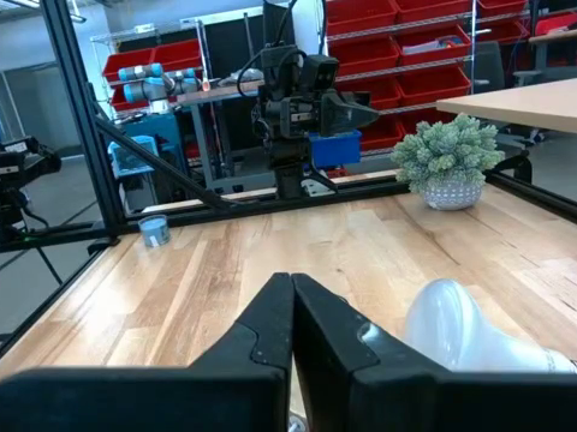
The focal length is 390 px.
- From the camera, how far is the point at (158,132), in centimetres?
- 234.8 centimetres.
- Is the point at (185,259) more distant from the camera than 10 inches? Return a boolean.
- True
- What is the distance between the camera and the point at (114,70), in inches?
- 125.4 inches.
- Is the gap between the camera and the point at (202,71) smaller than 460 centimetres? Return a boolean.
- True
